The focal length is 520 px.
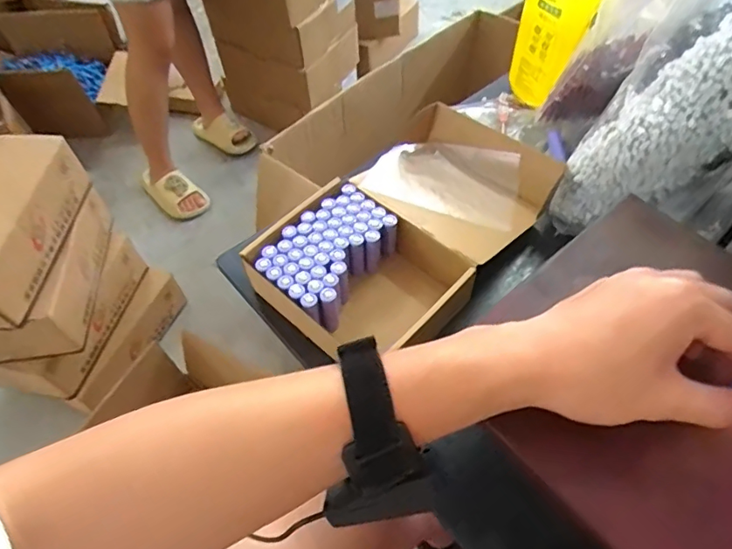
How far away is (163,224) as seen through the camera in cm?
141.0

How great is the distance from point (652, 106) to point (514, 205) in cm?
15.5

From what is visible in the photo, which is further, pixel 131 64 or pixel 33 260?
pixel 131 64

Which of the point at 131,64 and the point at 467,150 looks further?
the point at 131,64

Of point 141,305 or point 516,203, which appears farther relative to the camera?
point 141,305

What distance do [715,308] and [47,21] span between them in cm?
187.1

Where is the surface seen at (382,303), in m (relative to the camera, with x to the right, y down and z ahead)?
(0.016, 0.029, 0.505)

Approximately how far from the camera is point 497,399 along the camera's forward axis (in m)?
0.260

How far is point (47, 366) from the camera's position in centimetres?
94.3

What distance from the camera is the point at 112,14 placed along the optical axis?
1642mm

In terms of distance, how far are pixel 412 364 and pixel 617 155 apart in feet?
0.956

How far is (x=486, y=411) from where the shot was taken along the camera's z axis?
26.4 cm

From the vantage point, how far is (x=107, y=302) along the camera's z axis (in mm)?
1072

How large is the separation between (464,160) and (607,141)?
0.161m

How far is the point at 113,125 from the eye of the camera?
1.525 m

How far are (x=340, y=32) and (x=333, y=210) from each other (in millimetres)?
1144

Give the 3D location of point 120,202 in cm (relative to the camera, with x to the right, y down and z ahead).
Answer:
(-63.7, -18.7, 134.4)

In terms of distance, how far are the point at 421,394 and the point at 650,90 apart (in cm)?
32.6

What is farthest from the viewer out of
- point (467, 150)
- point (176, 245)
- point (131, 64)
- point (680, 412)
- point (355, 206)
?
point (176, 245)

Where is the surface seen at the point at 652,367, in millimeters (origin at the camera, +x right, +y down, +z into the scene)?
(141, 46, 254)

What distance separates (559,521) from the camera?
0.361m

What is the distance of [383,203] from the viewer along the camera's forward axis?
0.496 meters

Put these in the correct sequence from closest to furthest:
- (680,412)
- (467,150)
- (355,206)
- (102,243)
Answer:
(680,412) < (355,206) < (467,150) < (102,243)
